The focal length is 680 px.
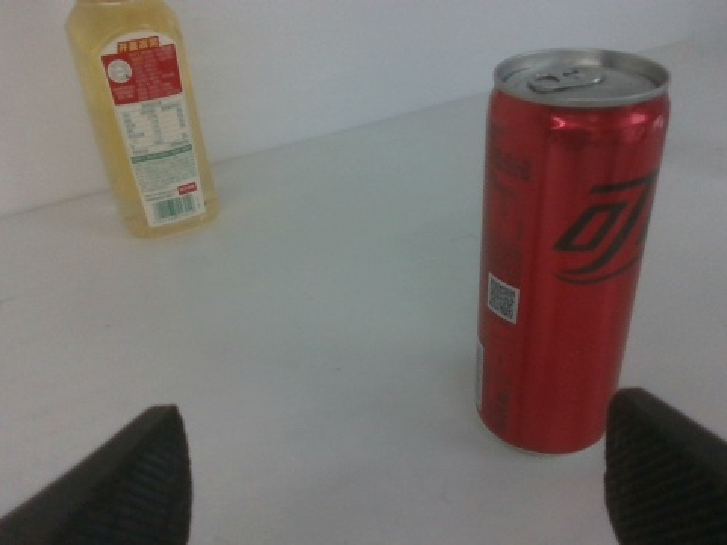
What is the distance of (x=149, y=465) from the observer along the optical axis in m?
0.103

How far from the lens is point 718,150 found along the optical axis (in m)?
0.505

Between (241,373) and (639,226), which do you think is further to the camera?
(241,373)

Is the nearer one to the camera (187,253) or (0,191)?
(187,253)

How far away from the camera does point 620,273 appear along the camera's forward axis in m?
0.223

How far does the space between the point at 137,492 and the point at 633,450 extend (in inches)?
2.87

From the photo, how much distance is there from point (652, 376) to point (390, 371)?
118 millimetres

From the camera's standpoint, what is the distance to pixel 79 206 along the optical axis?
1.637ft

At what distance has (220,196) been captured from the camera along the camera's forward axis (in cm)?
49.8

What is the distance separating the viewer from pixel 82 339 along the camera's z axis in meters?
0.359

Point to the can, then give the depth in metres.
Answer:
(561, 244), 0.216 metres

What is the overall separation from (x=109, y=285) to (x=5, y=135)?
0.164 m

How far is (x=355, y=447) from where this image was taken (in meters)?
0.282

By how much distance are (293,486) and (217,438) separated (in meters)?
0.044

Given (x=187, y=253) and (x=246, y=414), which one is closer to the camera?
(x=246, y=414)

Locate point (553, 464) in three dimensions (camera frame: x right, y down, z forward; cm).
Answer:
(7.5, 7.5, 26.9)

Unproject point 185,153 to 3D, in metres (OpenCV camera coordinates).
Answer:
(-0.113, -0.076, 0.440)

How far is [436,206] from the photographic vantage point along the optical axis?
1.510 ft
